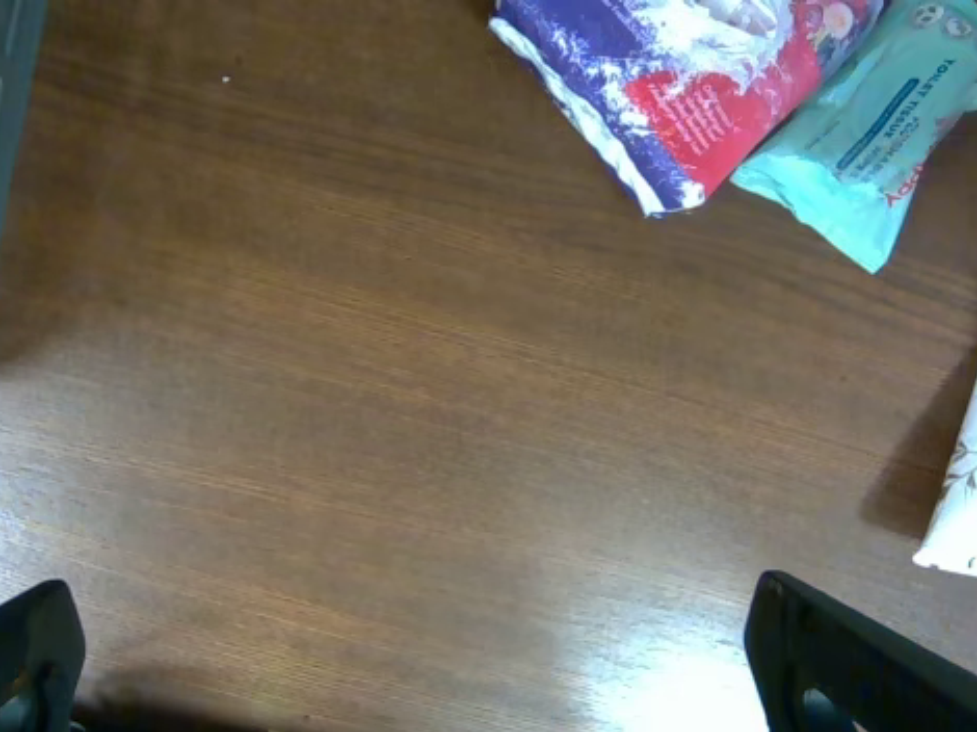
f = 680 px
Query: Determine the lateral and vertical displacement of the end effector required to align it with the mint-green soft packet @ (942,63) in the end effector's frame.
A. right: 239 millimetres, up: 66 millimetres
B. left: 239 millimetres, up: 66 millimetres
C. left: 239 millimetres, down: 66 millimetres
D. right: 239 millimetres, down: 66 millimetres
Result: A. right: 239 millimetres, up: 66 millimetres
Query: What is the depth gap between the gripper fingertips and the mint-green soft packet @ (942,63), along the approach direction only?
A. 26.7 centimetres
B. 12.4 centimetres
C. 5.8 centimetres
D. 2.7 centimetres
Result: A. 26.7 centimetres
